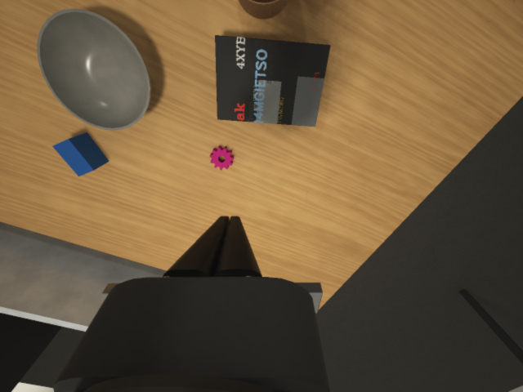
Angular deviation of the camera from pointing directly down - 30°
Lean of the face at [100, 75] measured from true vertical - 90°
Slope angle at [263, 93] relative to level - 0°
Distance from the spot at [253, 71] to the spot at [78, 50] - 228 millimeters
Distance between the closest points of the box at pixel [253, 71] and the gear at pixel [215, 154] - 47 millimeters
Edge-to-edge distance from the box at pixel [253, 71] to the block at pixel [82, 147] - 208 millimeters
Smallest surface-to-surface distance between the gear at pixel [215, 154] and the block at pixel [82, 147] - 171 millimeters
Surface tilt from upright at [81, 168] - 90°
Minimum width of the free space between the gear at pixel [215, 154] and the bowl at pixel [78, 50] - 102 millimeters
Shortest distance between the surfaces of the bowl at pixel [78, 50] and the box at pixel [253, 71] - 81 millimeters
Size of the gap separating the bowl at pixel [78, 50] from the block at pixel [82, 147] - 40 millimeters
